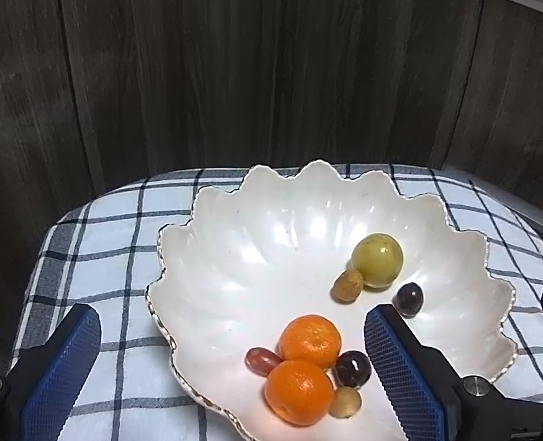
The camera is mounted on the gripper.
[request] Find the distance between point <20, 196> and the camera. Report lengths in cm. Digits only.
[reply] 42.5
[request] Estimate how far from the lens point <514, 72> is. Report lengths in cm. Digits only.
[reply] 46.5
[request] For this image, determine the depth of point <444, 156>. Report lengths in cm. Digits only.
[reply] 61.6
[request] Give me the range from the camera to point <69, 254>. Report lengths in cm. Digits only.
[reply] 33.4
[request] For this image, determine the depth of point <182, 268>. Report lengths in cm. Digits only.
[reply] 28.7
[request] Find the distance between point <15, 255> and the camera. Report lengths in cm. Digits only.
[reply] 45.1
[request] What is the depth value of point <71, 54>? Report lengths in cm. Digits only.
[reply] 39.6
